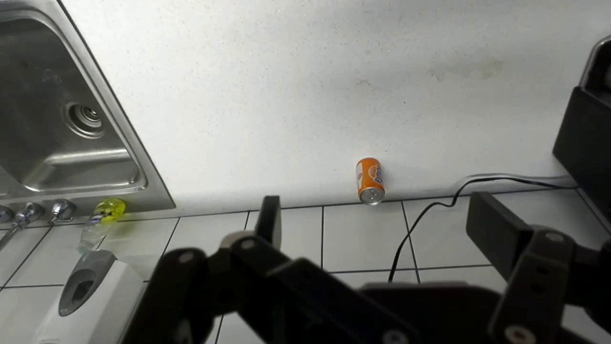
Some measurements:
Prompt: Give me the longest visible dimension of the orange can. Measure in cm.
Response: 10.6

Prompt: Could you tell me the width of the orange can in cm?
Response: 5.4

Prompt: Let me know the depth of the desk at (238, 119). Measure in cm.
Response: 75.5

